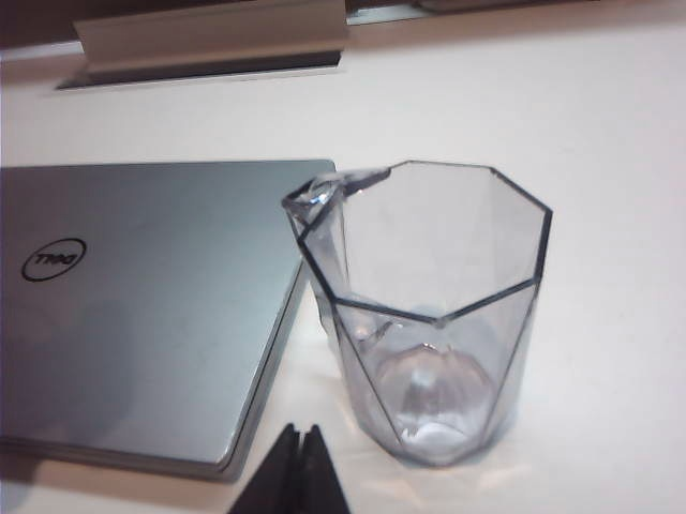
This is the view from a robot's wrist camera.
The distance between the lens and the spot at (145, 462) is 0.201 metres.
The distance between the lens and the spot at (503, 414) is 0.212 metres.
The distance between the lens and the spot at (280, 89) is 0.517 metres.
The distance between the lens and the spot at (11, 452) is 0.231 metres.
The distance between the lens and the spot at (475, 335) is 0.193 metres.
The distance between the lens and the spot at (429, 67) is 0.503 metres.
